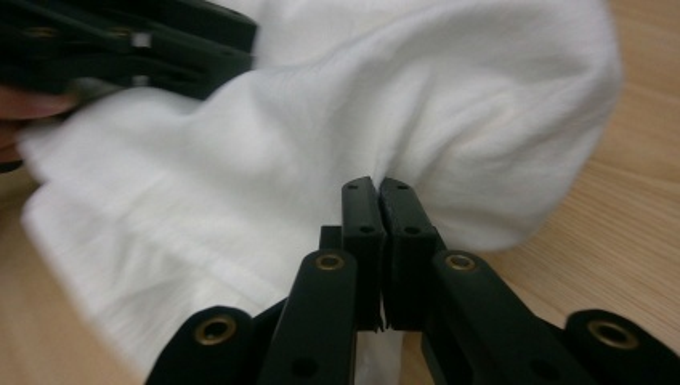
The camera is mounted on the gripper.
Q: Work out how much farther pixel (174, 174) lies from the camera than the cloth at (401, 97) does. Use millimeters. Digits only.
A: 29
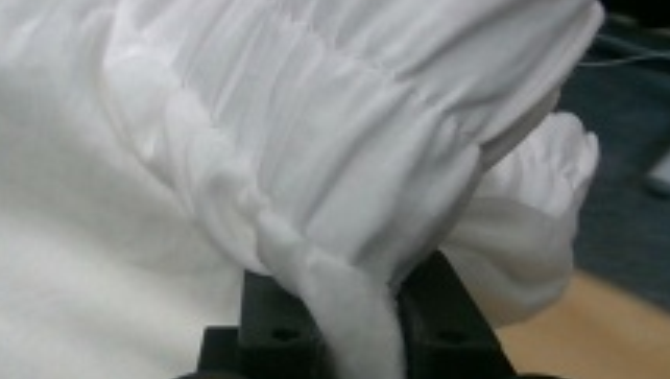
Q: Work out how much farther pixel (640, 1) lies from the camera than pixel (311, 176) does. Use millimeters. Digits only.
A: 1874
